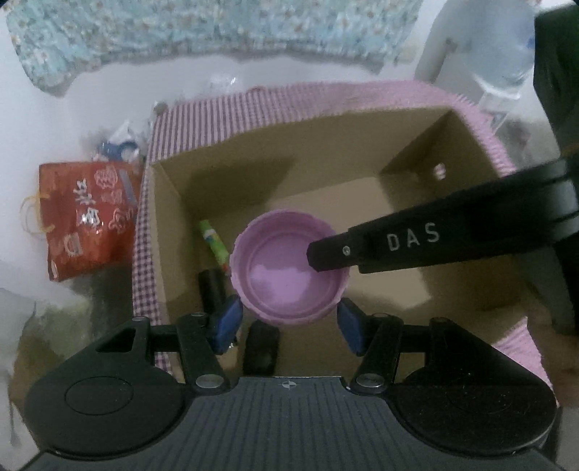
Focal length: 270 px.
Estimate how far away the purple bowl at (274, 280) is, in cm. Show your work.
True size ~ 6.4 cm
Edges: (267, 212), (306, 322)
Apparent size = sqrt((306 - 267)**2 + (322 - 212)**2) = 117 px
Depth = focal length * true size / apparent size = 270 * 6.4 / 117 = 14.8 cm
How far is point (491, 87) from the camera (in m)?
0.633
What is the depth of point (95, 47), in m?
0.475
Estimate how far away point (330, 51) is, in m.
0.711
